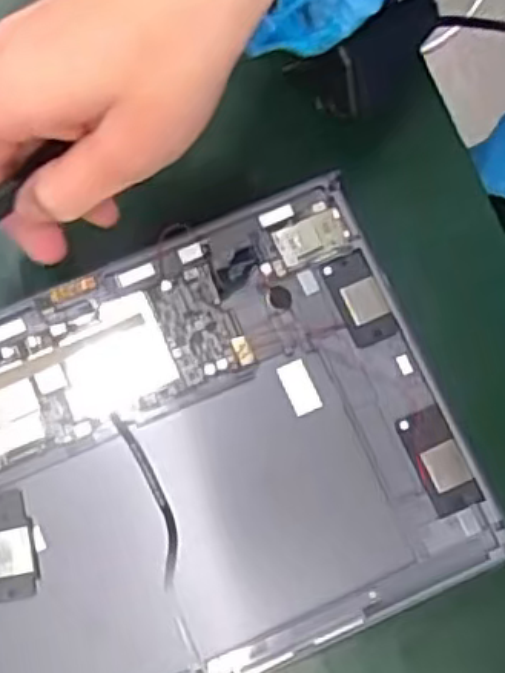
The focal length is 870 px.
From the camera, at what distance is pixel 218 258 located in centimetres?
35.6

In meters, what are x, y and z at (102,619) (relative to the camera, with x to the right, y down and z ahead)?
(-0.056, 0.106, 0.324)

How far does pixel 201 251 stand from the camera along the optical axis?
35.6 centimetres

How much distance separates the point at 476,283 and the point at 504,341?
0.028 m

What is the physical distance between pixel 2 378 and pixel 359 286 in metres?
0.146

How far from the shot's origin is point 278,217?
362 millimetres

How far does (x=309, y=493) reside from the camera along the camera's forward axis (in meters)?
0.339

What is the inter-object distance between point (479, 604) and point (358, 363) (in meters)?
0.108

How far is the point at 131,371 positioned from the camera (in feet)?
1.123

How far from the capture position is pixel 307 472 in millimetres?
340

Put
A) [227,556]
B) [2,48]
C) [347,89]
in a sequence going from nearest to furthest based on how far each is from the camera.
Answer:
1. [2,48]
2. [227,556]
3. [347,89]

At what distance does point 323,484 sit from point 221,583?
0.177 ft

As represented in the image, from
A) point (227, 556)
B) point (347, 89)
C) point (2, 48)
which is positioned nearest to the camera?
point (2, 48)

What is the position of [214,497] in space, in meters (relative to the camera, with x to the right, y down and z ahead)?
(-0.015, 0.063, 0.338)

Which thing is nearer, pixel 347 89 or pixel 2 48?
pixel 2 48

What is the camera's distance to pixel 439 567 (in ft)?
1.079

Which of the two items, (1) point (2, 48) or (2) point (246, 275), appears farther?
(2) point (246, 275)

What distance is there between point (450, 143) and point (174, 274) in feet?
0.454

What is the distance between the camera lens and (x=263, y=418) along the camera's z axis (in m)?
0.344

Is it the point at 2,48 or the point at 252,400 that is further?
the point at 252,400

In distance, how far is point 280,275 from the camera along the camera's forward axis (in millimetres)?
355

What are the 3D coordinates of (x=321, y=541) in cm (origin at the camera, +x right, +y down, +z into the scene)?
(2.6, 7.9, 33.4)

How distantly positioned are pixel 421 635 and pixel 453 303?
0.136 metres
